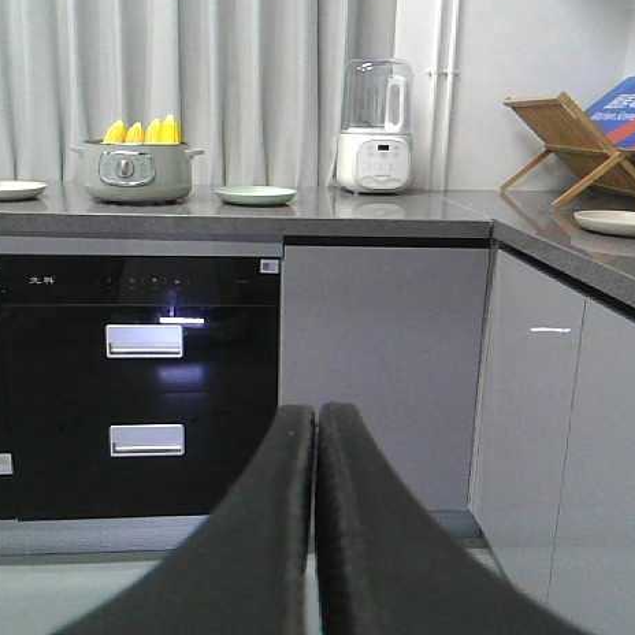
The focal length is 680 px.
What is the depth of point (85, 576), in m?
1.544
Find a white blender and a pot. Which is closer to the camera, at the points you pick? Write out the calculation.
White blender: at (375, 155), depth ≈ 186.4 cm
Pot: at (132, 173), depth ≈ 149.3 cm
Depths: 149.3 < 186.4
Closer: pot
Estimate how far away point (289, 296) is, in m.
1.503
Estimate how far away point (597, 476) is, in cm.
104.5
